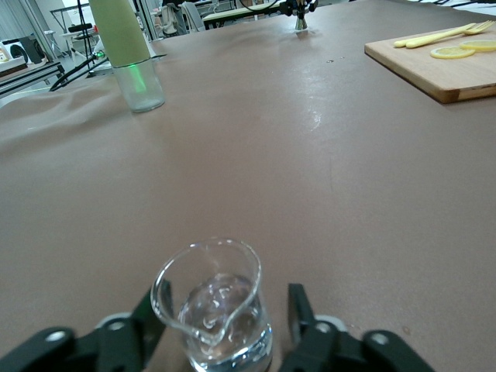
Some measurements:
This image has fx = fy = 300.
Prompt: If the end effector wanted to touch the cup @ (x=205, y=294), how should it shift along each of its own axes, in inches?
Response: Left 0.5 inches / up 0.2 inches / back 0.4 inches.

